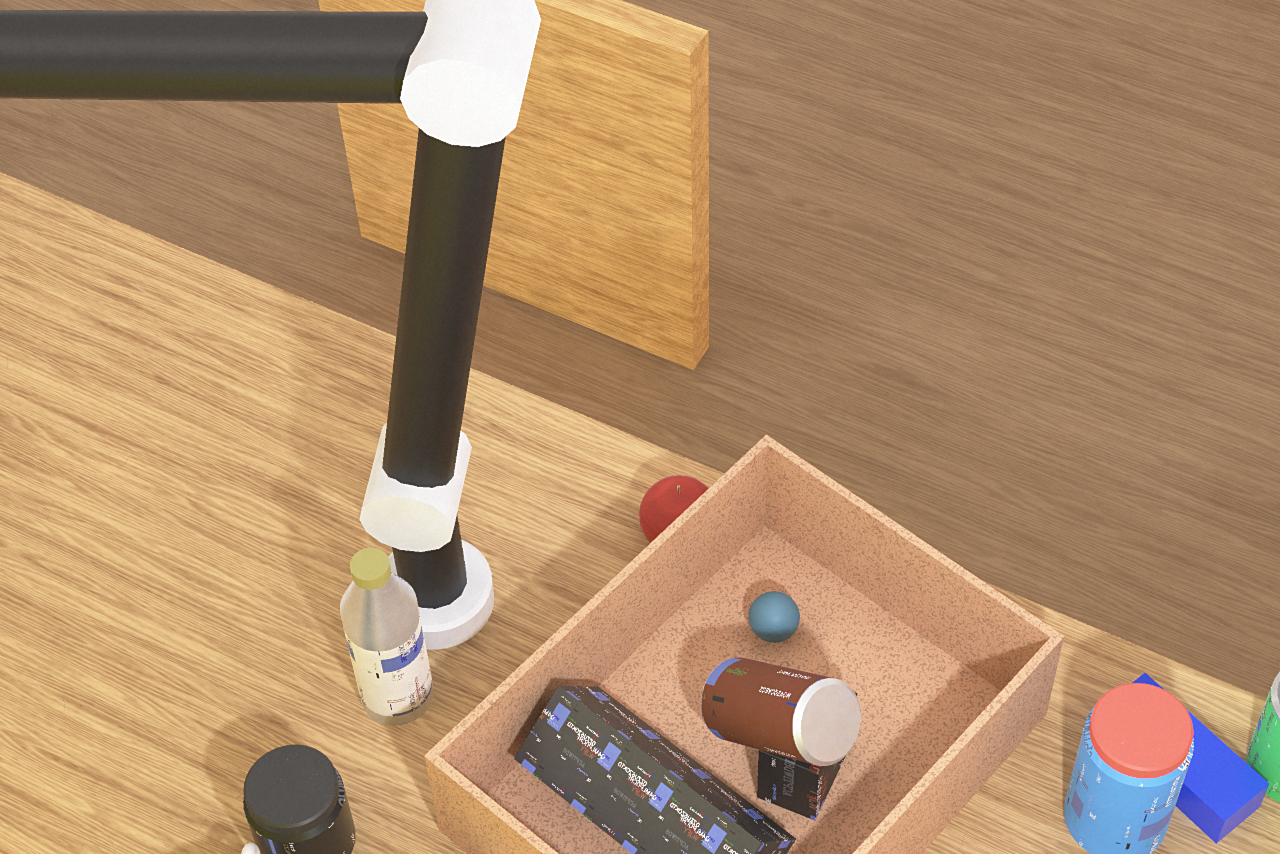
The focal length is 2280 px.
**Depth comparison between the box located at (640, 781) and the spot at pixel (301, 92): which is farther?
1: the spot at pixel (301, 92) 2: the box located at (640, 781)**
2

**Which is nearer to us in this shot, the spot at pixel (732, 461) or the jar located at (1129, 770)?
1: the spot at pixel (732, 461) 2: the jar located at (1129, 770)**
2

**Which sits further from the lens, the spot at pixel (1082, 611) or the bottle located at (386, 641)?
1: the spot at pixel (1082, 611) 2: the bottle located at (386, 641)**
1

**How far from the jar located at (1129, 770) is the bottle located at (386, 641)?
1: 6 ft 2: 11 ft 3: 2 ft 4: 3 ft**
3

**Distance of the spot at pixel (582, 289) from the lens?
1: 11 ft 2: 19 ft**
1

**I wonder if the spot at pixel (696, 443) is further away from the camera than the spot at pixel (1031, 759).
1: No 2: Yes**
2

